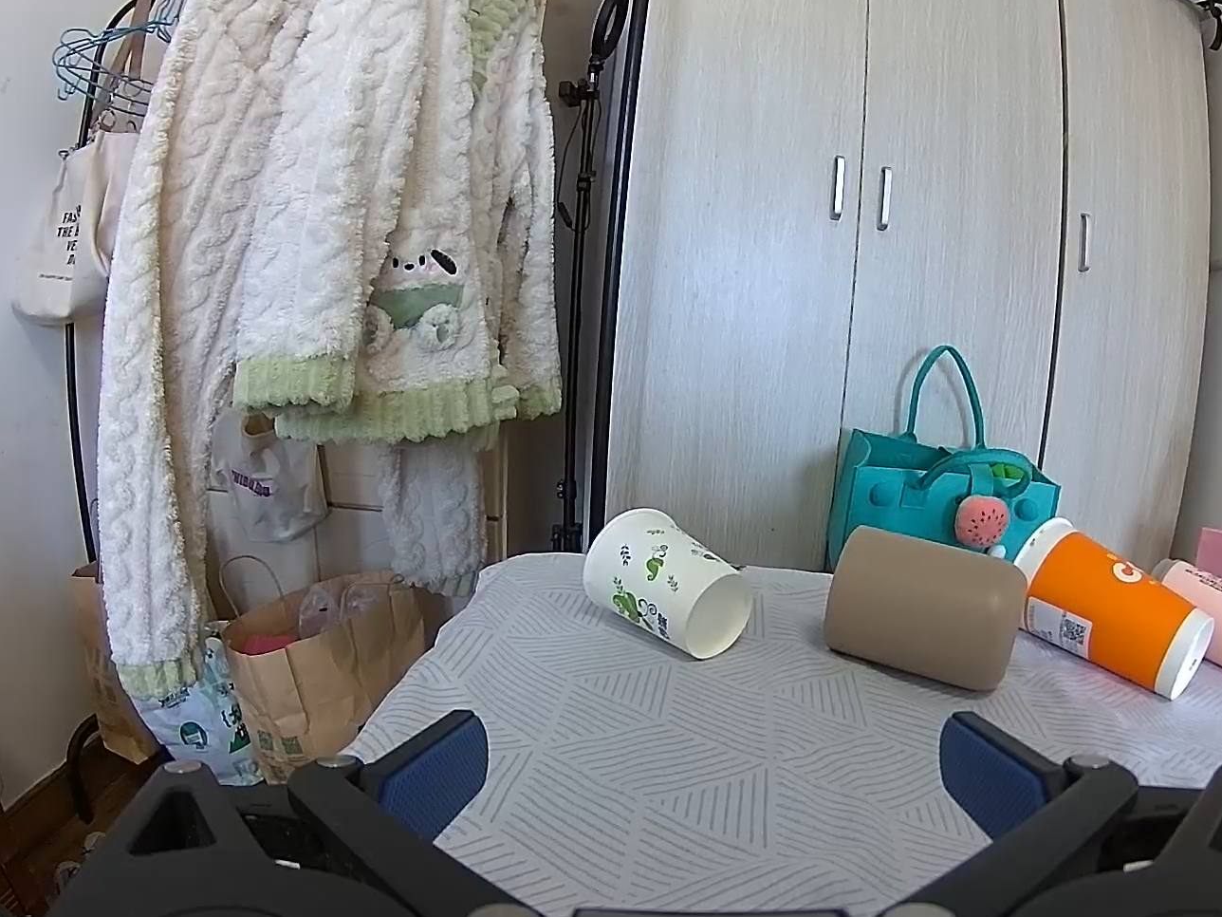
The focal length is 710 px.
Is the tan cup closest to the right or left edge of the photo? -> right
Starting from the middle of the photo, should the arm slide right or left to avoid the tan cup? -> left
